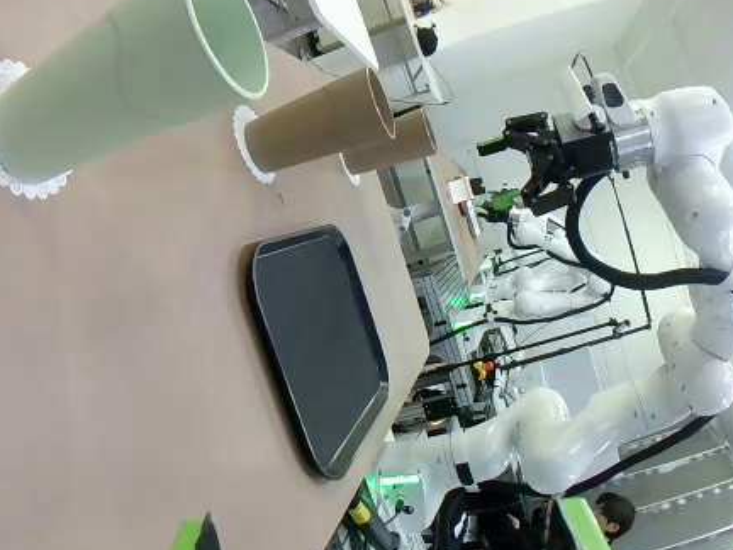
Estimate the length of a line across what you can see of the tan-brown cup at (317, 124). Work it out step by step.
Physical size ≈ 7.7 cm
Endpoints: (307, 93), (328, 155)
Apparent size = √((328 - 307)² + (155 - 93)²) = 65 px
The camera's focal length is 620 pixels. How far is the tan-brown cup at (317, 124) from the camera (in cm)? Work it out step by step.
Depth = focal length · physical size / apparent size = 620 · 7.7 / 65 = 73.4 cm
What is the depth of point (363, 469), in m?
0.799
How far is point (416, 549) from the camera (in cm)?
131.7
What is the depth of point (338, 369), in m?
0.801
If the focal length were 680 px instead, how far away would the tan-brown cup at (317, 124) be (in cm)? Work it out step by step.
Depth = focal length · physical size / apparent size = 680 · 7.7 / 65 = 80.6 cm
